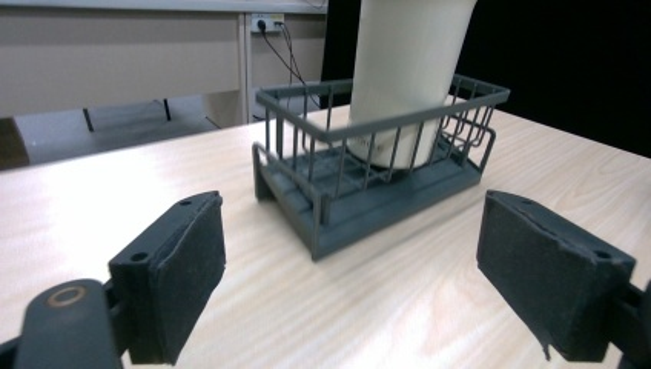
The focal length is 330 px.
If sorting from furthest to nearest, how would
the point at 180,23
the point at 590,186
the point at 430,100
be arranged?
the point at 180,23, the point at 590,186, the point at 430,100

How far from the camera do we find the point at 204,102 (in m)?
2.172

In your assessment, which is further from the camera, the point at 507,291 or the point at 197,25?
the point at 197,25

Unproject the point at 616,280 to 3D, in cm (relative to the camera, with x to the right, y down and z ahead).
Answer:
(5.5, 1.8, 6.3)

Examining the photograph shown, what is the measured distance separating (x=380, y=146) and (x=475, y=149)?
0.839ft

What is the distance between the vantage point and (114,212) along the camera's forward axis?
0.280m

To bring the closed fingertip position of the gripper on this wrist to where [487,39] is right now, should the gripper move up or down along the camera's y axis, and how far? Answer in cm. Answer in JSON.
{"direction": "up", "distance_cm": 43.4}

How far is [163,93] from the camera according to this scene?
148.2 centimetres

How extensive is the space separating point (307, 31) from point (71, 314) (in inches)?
76.00

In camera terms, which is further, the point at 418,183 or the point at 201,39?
the point at 201,39

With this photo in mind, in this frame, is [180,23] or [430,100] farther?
[180,23]

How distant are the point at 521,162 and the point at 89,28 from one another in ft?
4.843

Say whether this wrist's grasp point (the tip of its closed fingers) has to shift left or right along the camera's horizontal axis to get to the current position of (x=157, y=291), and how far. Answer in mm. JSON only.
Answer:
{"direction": "left", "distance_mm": 43}

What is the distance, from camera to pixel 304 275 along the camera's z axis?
0.241 meters

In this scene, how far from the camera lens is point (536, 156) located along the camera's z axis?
0.471m

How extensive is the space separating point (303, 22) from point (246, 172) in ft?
5.322

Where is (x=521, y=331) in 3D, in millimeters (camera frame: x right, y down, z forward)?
(128, 96, 216)

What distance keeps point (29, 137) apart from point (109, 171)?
2055 mm

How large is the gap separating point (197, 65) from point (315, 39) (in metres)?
0.674

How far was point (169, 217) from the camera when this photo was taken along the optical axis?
83mm

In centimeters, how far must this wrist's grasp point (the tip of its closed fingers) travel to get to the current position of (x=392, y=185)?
21.7

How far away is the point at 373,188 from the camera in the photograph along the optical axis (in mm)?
315

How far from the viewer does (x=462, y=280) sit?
251 millimetres

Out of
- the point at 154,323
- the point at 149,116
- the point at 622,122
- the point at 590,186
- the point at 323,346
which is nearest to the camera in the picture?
the point at 154,323

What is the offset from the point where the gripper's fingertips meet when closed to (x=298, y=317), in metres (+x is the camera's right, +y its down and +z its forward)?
(-0.027, 0.076, 0.096)

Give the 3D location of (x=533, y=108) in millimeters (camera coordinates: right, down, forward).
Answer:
(580, -213, 924)

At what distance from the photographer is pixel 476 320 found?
22.1cm
